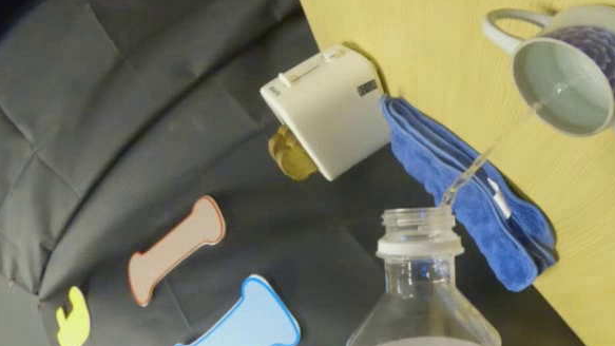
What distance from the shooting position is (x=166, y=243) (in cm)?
75.4

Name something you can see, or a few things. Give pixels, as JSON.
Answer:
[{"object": "open teapot", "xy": [580, 77]}]

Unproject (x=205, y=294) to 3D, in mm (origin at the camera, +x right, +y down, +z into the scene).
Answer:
(-227, 262, 640)

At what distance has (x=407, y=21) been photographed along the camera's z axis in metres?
0.34

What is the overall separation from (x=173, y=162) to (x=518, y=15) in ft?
2.77

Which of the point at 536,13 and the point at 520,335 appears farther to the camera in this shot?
the point at 520,335

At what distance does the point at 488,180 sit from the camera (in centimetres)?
38.2

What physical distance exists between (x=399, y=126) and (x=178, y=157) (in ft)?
1.97

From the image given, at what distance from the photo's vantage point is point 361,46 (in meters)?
0.50

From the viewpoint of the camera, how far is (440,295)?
9.6cm

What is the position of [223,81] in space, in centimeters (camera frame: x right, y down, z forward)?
(-22.0, -26.1, 79.9)

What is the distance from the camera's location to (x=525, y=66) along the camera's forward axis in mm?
149

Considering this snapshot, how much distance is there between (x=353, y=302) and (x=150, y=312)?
0.51 meters

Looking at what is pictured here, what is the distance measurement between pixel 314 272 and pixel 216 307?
228 mm

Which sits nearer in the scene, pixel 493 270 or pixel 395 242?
pixel 395 242

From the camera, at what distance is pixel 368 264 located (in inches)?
21.37

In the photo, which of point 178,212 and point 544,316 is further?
point 178,212

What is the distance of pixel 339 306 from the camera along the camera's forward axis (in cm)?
52.1
